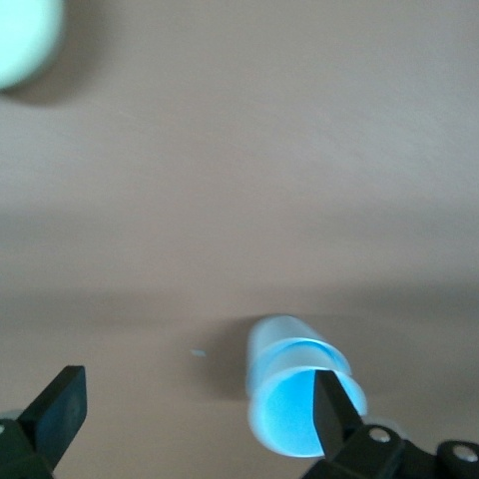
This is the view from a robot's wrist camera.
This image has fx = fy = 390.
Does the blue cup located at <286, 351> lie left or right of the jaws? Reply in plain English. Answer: Relative to my fingers, the blue cup located at <286, 351> is on my right.
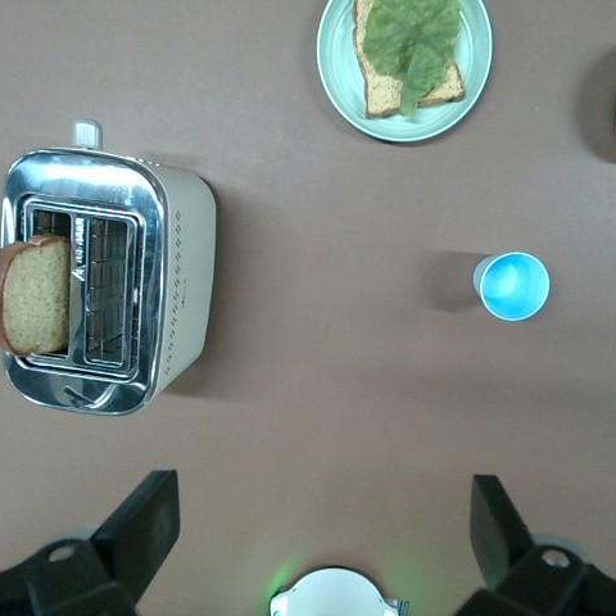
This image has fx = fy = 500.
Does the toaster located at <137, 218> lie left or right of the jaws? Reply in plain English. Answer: Relative to my fingers, the toaster located at <137, 218> is on my left.
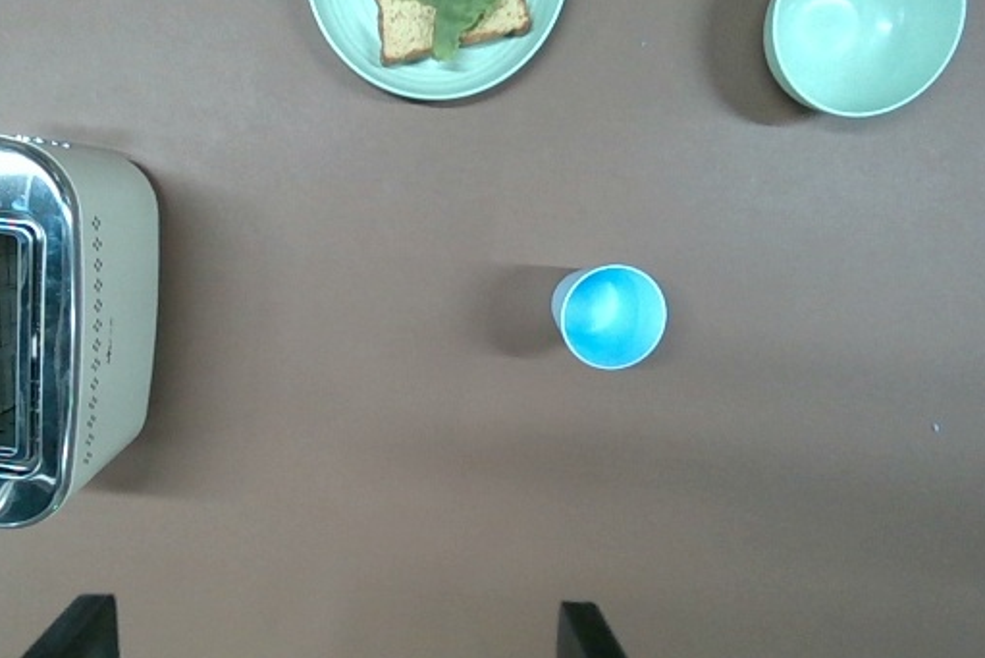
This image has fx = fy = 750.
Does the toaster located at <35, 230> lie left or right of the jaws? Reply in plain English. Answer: Relative to my fingers, the toaster located at <35, 230> is on my left.
